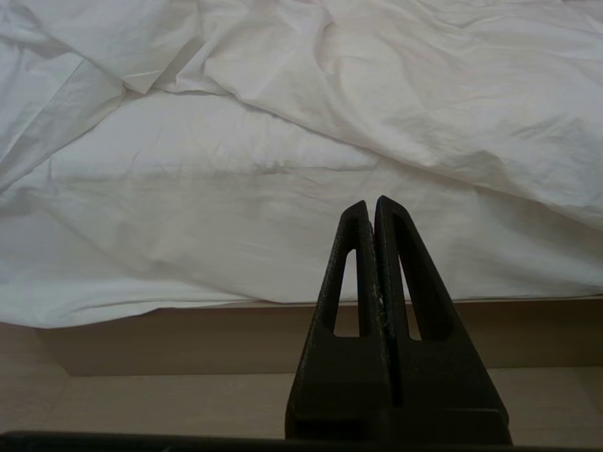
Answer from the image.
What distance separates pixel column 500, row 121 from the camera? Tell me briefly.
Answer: The depth is 43 centimeters.
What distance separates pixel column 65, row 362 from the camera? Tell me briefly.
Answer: The depth is 87 centimeters.
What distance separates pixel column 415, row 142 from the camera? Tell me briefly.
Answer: The depth is 47 centimeters.
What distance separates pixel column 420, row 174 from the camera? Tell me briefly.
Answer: The depth is 49 centimeters.
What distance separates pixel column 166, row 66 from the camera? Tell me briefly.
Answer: The depth is 56 centimeters.
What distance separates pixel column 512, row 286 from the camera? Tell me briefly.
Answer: The depth is 55 centimeters.
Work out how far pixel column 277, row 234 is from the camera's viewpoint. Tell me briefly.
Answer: Its depth is about 55 centimeters.
